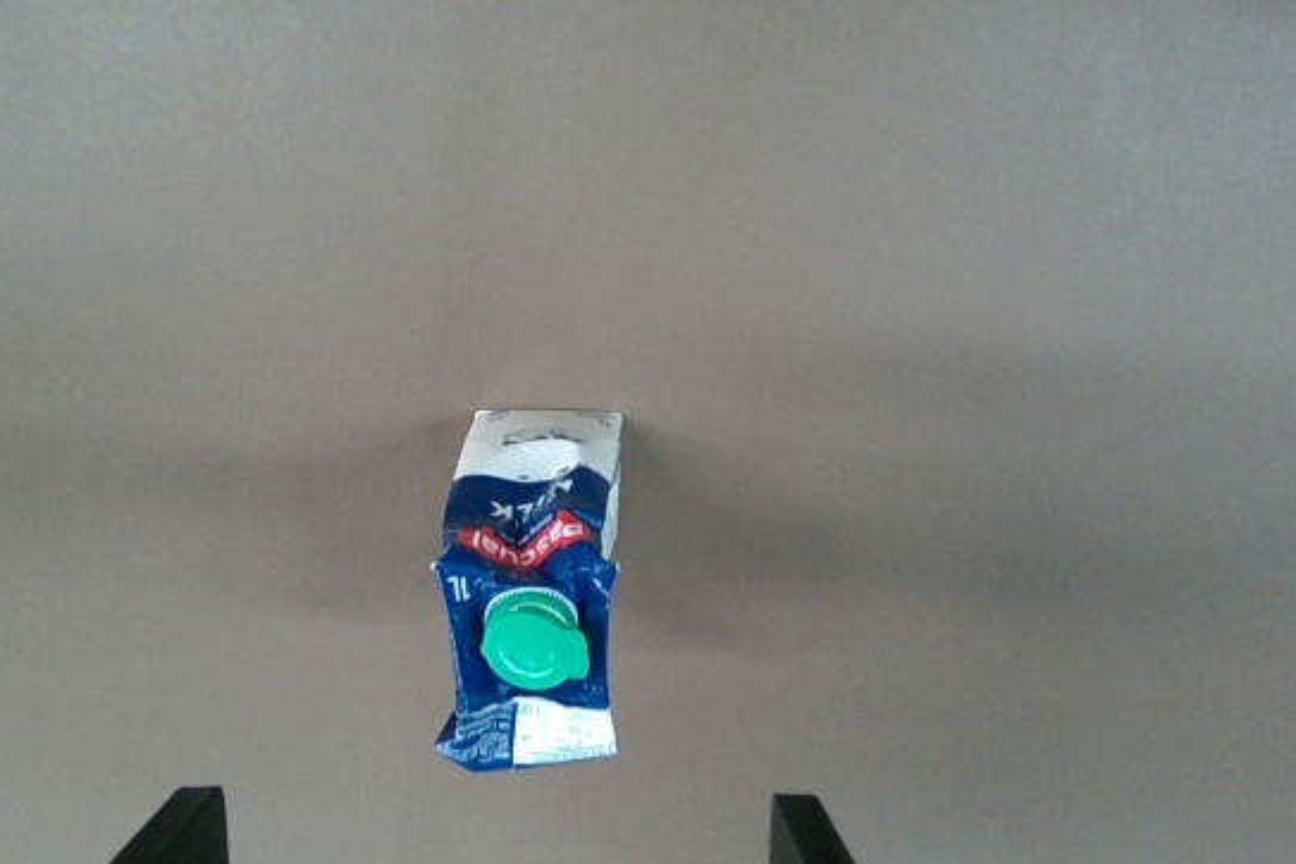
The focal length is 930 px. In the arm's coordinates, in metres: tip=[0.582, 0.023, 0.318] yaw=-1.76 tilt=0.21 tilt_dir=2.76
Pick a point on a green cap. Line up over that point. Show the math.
Green cap: pixel (533, 645)
Where the gripper would land: (557, 462)
Error right in the picture: about -0.005 m
Error up in the picture: about -0.034 m
Picture right, in the arm's axes = (cos(yaw), sin(yaw)) = (cos(-1.76), sin(-1.76)) = (-0.188, -0.982)
Picture up, in the arm's axes = (-sin(yaw), cos(yaw)) = (0.982, -0.188)
Move = error right * picture right + error up * picture up = -0.005 * (-0.188, -0.982) + (-0.034) * (0.982, -0.188) = (-0.032, 0.011) m
Goal = tip + move = (0.582, 0.023) + (-0.032, 0.011) = (0.550, 0.034) m
Distance to move = sqrt((-0.032)^2 + 0.011^2) = 0.034 m
Already lined up (within 0.02 m)? 0.034 >= 0.02, so no
